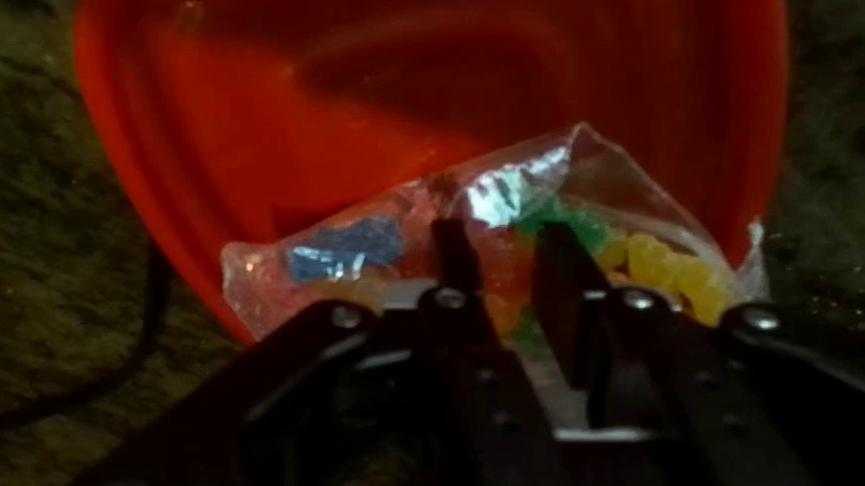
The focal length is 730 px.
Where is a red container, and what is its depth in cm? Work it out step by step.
Position in the image: (381, 1)
Edges: (93, 117), (782, 1)
Apparent size = √((782 - 93)² + (117 - 1)²) = 699 px
Physical size ≈ 15.1 cm
Depth = focal length · physical size / apparent size = 730 · 15.1 / 699 = 15.8 cm
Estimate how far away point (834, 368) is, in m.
0.106
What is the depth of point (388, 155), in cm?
18.6
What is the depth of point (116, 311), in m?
0.245
